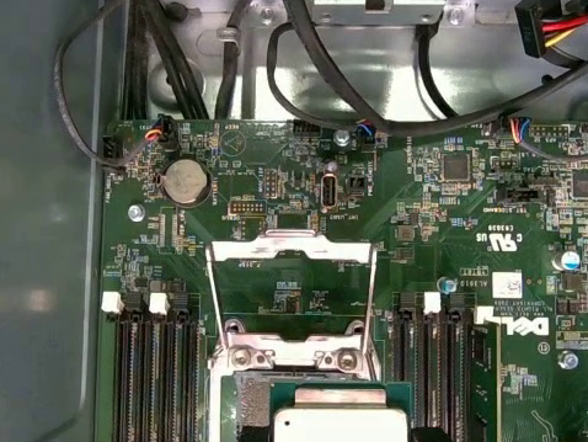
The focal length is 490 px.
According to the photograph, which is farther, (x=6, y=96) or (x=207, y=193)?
(x=207, y=193)

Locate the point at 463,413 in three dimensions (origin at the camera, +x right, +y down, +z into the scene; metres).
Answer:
(0.074, 0.083, 0.206)

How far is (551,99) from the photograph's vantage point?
9.11 inches

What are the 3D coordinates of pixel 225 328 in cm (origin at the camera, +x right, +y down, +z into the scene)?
(-3.0, 4.8, 21.5)

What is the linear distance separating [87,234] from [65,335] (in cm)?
4.5

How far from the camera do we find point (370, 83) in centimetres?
24.1

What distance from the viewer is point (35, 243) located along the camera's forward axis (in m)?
0.18

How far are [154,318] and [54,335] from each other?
41 millimetres

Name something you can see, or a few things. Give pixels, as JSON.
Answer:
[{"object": "cpu cover", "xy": [294, 250]}]

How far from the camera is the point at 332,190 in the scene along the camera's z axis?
0.21m

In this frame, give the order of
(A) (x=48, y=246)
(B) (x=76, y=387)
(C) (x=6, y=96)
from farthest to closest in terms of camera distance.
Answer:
1. (B) (x=76, y=387)
2. (A) (x=48, y=246)
3. (C) (x=6, y=96)

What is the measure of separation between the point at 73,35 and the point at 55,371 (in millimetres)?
135

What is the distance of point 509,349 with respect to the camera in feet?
0.69

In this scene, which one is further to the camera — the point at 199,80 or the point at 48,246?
the point at 199,80

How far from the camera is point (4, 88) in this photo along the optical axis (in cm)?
16.1

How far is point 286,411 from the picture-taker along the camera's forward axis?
0.15m

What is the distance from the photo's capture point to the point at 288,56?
245 mm

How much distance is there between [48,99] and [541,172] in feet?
0.69
